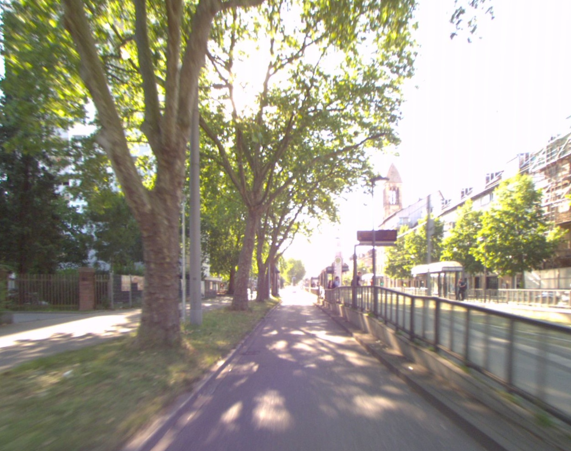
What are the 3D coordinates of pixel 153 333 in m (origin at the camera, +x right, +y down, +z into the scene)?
(-2.61, 2.16, 7.99)

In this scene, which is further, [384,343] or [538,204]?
[538,204]

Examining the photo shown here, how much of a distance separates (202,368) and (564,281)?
42.3 meters

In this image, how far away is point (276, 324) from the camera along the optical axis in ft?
61.2

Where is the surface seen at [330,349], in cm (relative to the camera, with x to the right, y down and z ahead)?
(126, 343, 1099)

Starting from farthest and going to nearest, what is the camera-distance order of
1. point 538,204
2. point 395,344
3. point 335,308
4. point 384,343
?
point 538,204
point 335,308
point 384,343
point 395,344

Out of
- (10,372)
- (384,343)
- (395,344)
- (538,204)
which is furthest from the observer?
(538,204)

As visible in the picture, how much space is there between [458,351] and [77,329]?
12072mm

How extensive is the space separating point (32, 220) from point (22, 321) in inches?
347

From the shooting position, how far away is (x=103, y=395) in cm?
566

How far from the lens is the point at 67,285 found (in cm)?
2250

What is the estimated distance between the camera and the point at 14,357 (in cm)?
837

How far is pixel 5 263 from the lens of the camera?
22.0 m

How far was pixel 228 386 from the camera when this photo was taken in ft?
23.4

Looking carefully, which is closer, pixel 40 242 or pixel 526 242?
pixel 40 242

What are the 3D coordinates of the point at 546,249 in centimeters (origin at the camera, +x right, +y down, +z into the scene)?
(2615, 256, 4109)

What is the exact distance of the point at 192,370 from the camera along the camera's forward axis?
24.6 ft

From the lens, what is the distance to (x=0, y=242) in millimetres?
22189

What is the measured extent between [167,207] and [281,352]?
5121 millimetres

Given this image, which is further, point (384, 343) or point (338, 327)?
point (338, 327)

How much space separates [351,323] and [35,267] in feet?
61.8

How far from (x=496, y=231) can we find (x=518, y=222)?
2539 millimetres

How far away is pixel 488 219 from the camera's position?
148ft
